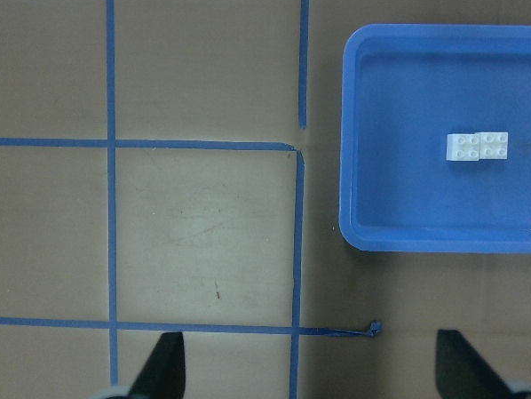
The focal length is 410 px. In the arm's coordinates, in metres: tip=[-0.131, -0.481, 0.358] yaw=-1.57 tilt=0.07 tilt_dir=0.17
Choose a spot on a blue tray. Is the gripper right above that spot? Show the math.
Blue tray: pixel (421, 83)
Going straight down, the gripper lands at: (296, 219)
Error right in the picture ≈ 0.157 m
Error up in the picture ≈ 0.165 m
Picture right, in the arm's axes = (cos(yaw), sin(yaw)) = (cos(-1.57), sin(-1.57)) = (0.001, -1.000)
Picture up, in the arm's axes = (-sin(yaw), cos(yaw)) = (1.000, 0.001)
Move = error right · picture right + error up · picture up = 0.157 · (0.001, -1.000) + 0.165 · (1.000, 0.001) = (0.165, -0.157) m
Goal = tip + move = (-0.131, -0.481) + (0.165, -0.157) = (0.034, -0.638) m
Length of the move = √(0.165² + (-0.157)²) = 0.228 m
Lined up (within 0.02 m)? 0.228 ≥ 0.02, so no
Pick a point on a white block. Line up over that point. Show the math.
White block: pixel (462, 146)
Going straight down, the gripper lands at: (296, 219)
Error right in the picture ≈ 0.199 m
Error up in the picture ≈ 0.087 m
Picture right, in the arm's axes = (cos(yaw), sin(yaw)) = (cos(-1.57), sin(-1.57)) = (0.001, -1.000)
Picture up, in the arm's axes = (-sin(yaw), cos(yaw)) = (1.000, 0.001)
Move = error right · picture right + error up · picture up = 0.199 · (0.001, -1.000) + 0.087 · (1.000, 0.001) = (0.087, -0.199) m
Goal = tip + move = (-0.131, -0.481) + (0.087, -0.199) = (-0.044, -0.680) m
Length of the move = √(0.087² + (-0.199)²) = 0.217 m
Lined up to begin with (within 0.02 m)? 0.217 ≥ 0.02, so no
